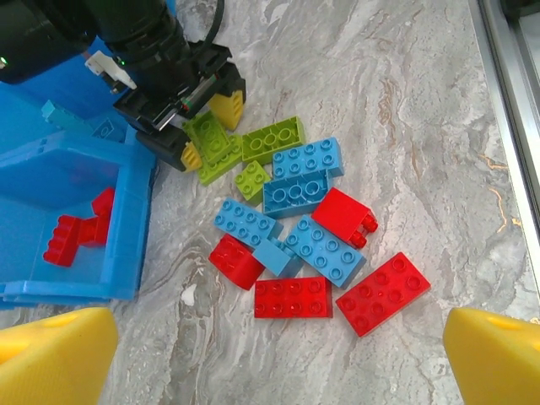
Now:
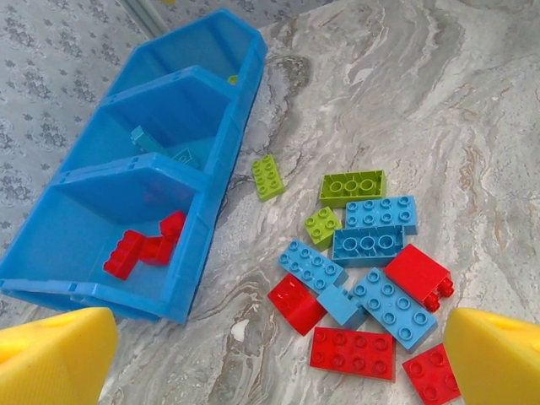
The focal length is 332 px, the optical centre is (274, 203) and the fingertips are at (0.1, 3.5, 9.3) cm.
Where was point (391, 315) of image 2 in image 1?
[322, 259]
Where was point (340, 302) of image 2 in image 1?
[274, 254]
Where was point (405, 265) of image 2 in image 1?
[329, 209]
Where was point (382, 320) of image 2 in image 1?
[314, 264]
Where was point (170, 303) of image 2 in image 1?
[112, 284]
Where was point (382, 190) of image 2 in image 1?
[301, 136]
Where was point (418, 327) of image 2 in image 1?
[346, 265]
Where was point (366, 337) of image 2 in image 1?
[301, 283]
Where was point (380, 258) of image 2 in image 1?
[307, 205]
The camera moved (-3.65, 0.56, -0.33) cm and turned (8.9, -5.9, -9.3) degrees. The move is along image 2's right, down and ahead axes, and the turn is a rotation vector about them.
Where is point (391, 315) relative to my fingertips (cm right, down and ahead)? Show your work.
Same point in image 1: (322, 259)
Lens distortion: small
Corrected for the turn = (322, 259) rotated by (-8.9, 5.9, 9.3) degrees = (346, 326)
Parallax in x = 346 - 391 = -45 px
Pixels from centre = 346 - 274 = 72 px
Depth = (focal length × move right - pixels from centre × move ahead) / parallax = (332 × (-3.65) - 72 × (-0.33)) / (-45) = (-1211.8 - (-23.76)) / (-45) = -1188.04 / (-45) = 26.4 cm
Right of the camera ≈ 9.4 cm
Down from the camera ≈ 9.1 cm
Offset = (right, down, depth) - fingertips = (9.4, 9.1, 26.4) - (0.1, 3.5, 9.3) = (9.3, 5.6, 17.1) cm
If I closed now, would that point be between the fingertips? no
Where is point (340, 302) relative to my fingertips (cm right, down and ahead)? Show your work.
Same point in image 1: (274, 254)
Lens distortion: small
Corrected for the turn = (274, 254) rotated by (-8.9, 5.9, 9.3) degrees = (296, 311)
Parallax in x = 296 - 340 = -44 px
Pixels from centre = 296 - 274 = 22 px
Depth = (focal length × move right - pixels from centre × move ahead) / parallax = (332 × (-3.65) - 22 × (-0.33)) / (-44) = (-1211.8 - (-7.26)) / (-44) = -1204.54 / (-44) = 27.4 cm
Right of the camera = (x - centre x) × depth / focal length = (340 - 274) × 27.4 / 332 = 5.4 cm
Down from the camera = (y - centre y) × depth / focal length = (302 - 203) × 27.4 / 332 = 8.2 cm
Offset = (right, down, depth) - fingertips = (5.4, 8.2, 27.4) - (0.1, 3.5, 9.3) = (5.3, 4.7, 18.1) cm
If I closed now, would that point be between the fingertips? no
